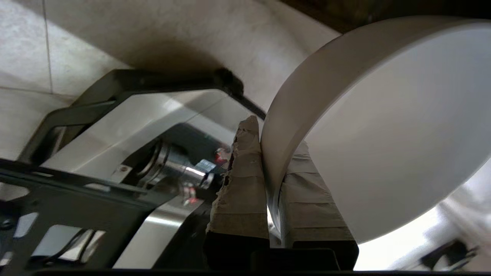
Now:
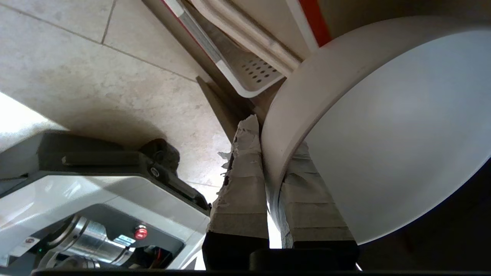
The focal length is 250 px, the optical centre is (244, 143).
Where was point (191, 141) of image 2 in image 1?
[249, 71]
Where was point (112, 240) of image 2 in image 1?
[195, 165]
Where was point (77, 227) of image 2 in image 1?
[160, 156]
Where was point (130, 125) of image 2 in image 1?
[189, 58]
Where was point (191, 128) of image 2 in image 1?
[248, 55]
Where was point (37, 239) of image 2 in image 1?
[130, 167]
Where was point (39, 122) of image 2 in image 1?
[106, 62]
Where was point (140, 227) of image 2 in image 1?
[219, 150]
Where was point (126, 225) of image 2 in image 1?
[207, 149]
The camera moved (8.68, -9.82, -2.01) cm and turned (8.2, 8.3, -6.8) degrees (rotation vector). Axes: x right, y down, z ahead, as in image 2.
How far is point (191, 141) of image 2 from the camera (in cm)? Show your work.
Same point in image 1: (249, 71)
Lens distortion: small
Corrected for the turn = (249, 71) rotated by (-8.2, -8.3, 6.8) degrees = (219, 107)
Parallax in y = 107 − 141 = -34 px
Pixels from centre = 107 − 143 = -36 px
Depth = (focal length × move down − pixels from centre × move ahead) ÷ parallax = (250 × (-9.82) − (-36) × (-2.01)) ÷ (-34) = (-2455 − 72.36) ÷ (-34) = -2527.36 ÷ (-34) = 74.3 cm
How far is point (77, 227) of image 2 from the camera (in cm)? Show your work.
Same point in image 1: (160, 156)
Lens distortion: small
Corrected for the turn = (160, 156) rotated by (-8.2, -8.3, 6.8) degrees = (112, 181)
Parallax in y = 181 − 227 = -46 px
Pixels from centre = 181 − 143 = 38 px
Depth = (focal length × move down − pixels from centre × move ahead) ÷ parallax = (250 × (-9.82) − 38 × (-2.01)) ÷ (-46) = (-2455 − (-76.38)) ÷ (-46) = -2378.62 ÷ (-46) = 51.7 cm
